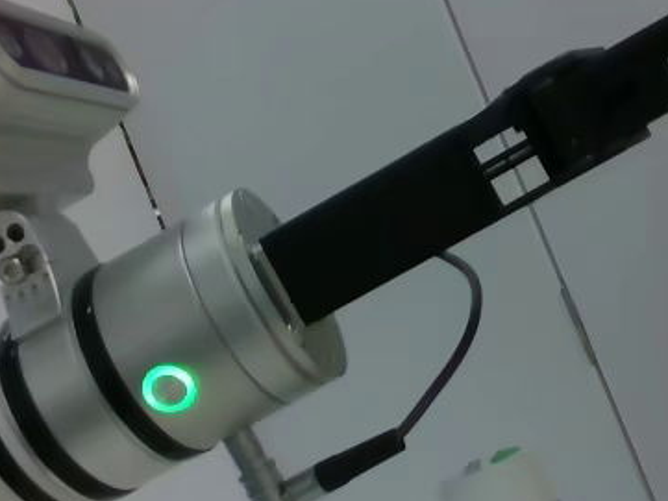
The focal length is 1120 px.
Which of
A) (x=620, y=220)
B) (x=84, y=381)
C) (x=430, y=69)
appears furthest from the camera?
(x=430, y=69)

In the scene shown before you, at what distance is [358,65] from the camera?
70.3 cm

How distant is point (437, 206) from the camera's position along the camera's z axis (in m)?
0.245

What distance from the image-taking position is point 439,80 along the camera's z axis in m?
0.650

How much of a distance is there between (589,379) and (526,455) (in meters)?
0.321

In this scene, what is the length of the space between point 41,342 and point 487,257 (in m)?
0.433

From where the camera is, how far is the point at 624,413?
607 millimetres

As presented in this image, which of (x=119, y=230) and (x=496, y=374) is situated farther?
(x=119, y=230)

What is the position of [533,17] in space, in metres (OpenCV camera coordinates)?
(0.105, -0.122, 0.585)

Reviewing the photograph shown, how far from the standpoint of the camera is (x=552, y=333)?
63.3 centimetres

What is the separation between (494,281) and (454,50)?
0.137 metres

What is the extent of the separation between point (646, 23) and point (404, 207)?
332 mm

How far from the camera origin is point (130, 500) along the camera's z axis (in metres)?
0.884

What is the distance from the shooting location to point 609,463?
625 millimetres

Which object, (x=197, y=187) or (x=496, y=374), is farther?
(x=197, y=187)

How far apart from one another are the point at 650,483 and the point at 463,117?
0.760 feet

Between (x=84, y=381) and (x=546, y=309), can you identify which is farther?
(x=546, y=309)

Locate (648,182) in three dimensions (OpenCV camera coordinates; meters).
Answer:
(0.158, -0.035, 0.555)

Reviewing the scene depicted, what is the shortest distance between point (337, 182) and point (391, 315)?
0.096m

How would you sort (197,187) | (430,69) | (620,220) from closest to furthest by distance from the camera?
(620,220) < (430,69) < (197,187)

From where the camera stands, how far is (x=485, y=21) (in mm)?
611

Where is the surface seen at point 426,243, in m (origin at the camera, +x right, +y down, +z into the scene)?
(0.020, -0.002, 0.247)

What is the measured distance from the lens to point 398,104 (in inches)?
26.89
